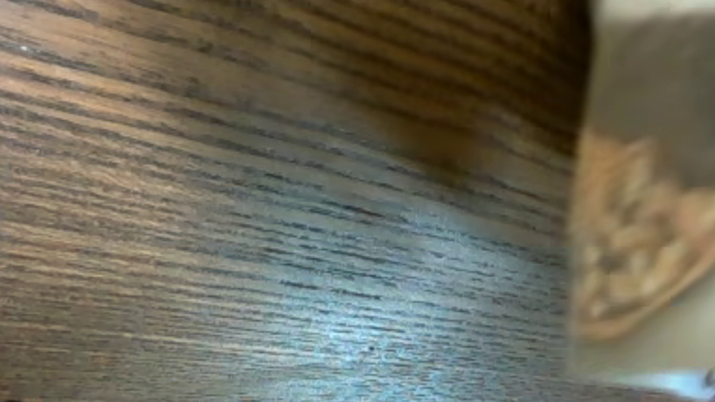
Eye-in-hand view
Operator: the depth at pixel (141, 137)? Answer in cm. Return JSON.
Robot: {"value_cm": 8.1}
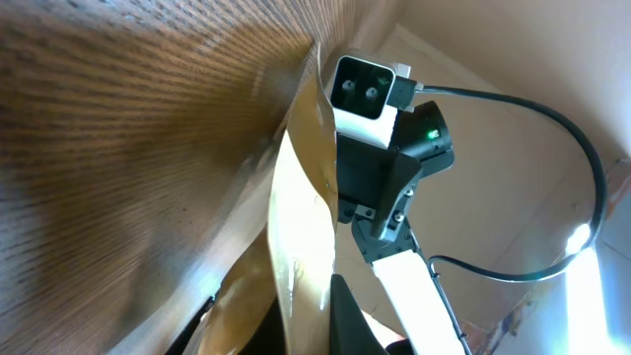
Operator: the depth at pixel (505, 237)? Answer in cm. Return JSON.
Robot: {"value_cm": 88.2}
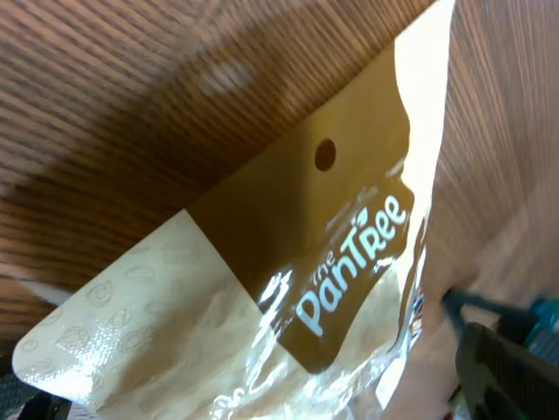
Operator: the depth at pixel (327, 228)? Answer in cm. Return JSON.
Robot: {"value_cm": 13.3}
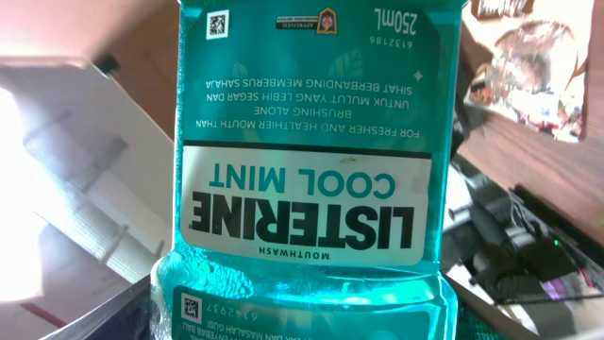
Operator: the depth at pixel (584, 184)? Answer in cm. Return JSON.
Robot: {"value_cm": 39.4}
